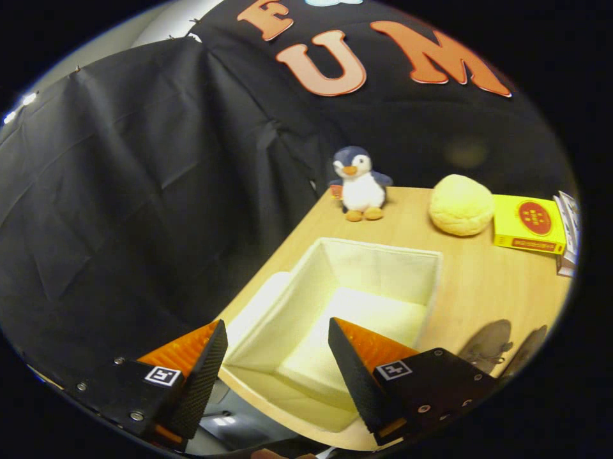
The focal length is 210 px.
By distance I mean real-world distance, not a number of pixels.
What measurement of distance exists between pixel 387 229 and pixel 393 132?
15.36 inches

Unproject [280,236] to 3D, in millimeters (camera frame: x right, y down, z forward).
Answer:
(-120, 36, 974)

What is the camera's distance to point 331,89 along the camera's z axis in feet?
1.91

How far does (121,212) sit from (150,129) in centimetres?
35.3

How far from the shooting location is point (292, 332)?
0.978 feet

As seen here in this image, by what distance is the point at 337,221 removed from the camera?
0.63 metres

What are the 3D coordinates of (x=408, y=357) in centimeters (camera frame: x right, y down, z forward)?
(5.2, 6.7, 7.2)

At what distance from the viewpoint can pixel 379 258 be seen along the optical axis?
0.912ft

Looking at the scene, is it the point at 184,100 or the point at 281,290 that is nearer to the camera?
the point at 281,290

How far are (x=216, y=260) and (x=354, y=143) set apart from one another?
0.74 metres

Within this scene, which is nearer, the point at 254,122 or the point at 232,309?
the point at 232,309

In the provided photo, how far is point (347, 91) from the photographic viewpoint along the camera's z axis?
21.89 inches

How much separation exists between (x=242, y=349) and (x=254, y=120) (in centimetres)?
91.6

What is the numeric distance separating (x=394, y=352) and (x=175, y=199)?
2.414 ft

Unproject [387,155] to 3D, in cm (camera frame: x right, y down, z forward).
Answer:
(30.5, -30.5, 68.3)

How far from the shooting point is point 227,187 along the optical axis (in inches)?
29.58

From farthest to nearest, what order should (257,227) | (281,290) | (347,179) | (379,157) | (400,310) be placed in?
(257,227) > (379,157) > (347,179) > (400,310) > (281,290)

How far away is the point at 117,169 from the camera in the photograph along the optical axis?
432 millimetres

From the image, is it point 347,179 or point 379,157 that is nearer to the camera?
point 347,179

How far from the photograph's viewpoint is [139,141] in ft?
1.56

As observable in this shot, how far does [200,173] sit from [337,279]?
0.62 metres

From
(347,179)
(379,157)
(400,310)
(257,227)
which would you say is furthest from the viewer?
(257,227)

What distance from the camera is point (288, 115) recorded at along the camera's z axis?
766 mm
